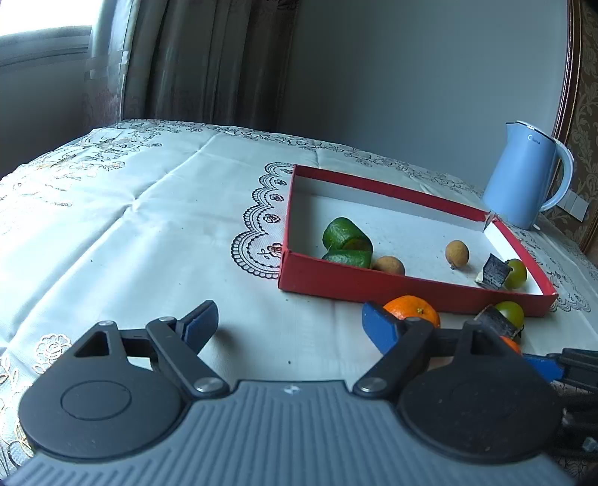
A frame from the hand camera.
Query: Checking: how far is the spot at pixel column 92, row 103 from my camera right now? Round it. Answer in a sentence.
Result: In this image, the depth of the spot at pixel column 92, row 103 is roughly 56 cm.
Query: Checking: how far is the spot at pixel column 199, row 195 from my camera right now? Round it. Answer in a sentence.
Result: In this image, the depth of the spot at pixel column 199, row 195 is roughly 29 cm.
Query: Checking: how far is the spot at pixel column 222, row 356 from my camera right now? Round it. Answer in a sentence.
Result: In this image, the depth of the spot at pixel column 222, row 356 is roughly 14 cm.
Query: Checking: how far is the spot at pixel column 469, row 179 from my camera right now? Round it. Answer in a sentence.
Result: In this image, the depth of the spot at pixel column 469, row 179 is roughly 108 cm.
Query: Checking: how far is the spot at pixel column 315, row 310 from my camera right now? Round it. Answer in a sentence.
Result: In this image, the depth of the spot at pixel column 315, row 310 is roughly 19 cm.
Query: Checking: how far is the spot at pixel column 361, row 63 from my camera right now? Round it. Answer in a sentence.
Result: In this image, the depth of the spot at pixel column 361, row 63 is roughly 105 cm.
